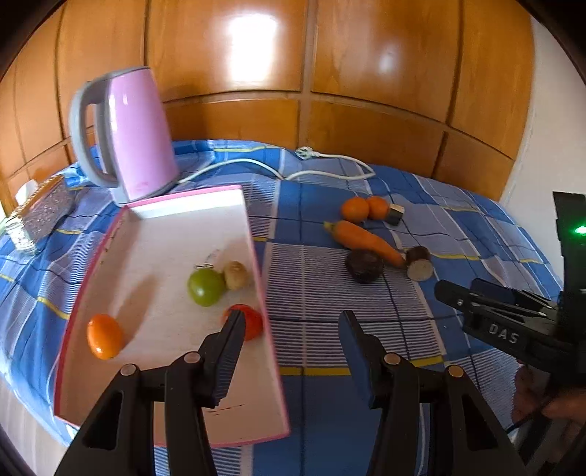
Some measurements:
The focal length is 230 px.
Operator: To get the orange fruit seen at <104, 336> sliding toward the red tomato seen at <253, 320>, which side of it do I hit, left or right, camera view?
Robot: left
Operator: With depth measured from the camera, does `depth(the red tomato seen at <253, 320>) < depth(the pink kettle)` hold?
Robot: yes
Operator: Going to the kiwi after the orange fruit seen at <104, 336>, would the gripper head right or left?
Robot: right
Operator: With pixel x increasing to the right, is the image centre's x minus the green fruit seen at <205, 287>'s x-coordinate positive or negative?
Robot: positive
Operator: If the robot collected items in top-down order as shown in the photo, which of the pink kettle or the green fruit seen at <205, 287> would be collected earlier?
Robot: the pink kettle
Operator: If a robot cleared objects in order of distance from the camera, nearest first, would the pink kettle be cleared before the red tomato seen at <253, 320>?
Robot: no
